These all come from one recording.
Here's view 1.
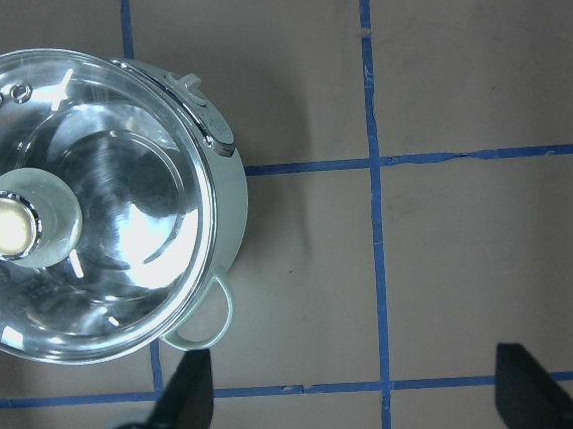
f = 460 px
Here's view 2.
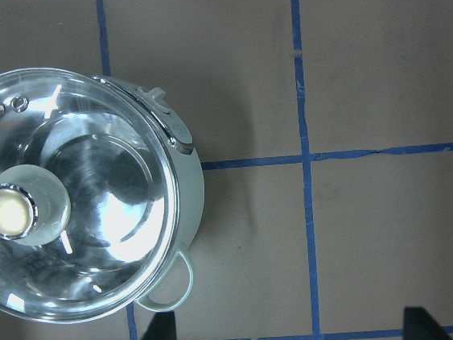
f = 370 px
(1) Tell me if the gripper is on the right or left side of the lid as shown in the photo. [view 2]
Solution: Right.
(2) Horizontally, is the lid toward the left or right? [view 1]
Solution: Left.
